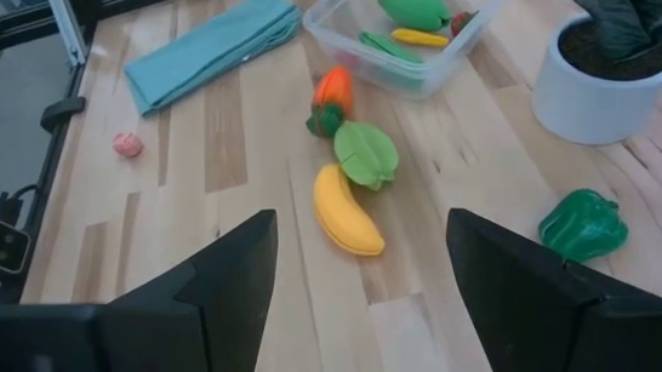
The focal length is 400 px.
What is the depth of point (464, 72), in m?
0.429
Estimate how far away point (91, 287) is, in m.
0.363
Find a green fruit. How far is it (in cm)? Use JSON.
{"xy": [415, 7], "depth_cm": 44.9}
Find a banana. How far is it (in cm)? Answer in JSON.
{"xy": [351, 228], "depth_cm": 31.8}
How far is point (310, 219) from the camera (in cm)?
36.1
